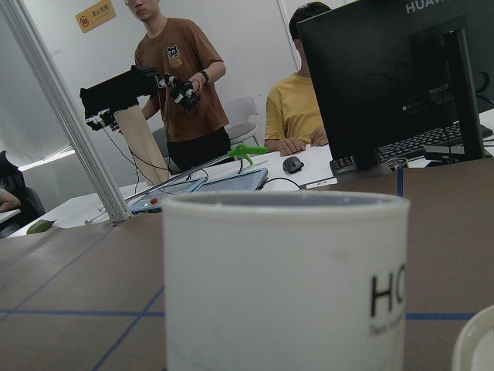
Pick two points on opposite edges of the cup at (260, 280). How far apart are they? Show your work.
True size ≈ 9.3 cm
Edges: (164, 280), (405, 280)
Size in pixels = 405 - 164 = 241 px
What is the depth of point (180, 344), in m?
0.126
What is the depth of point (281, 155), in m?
1.522
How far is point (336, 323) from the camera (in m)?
0.114
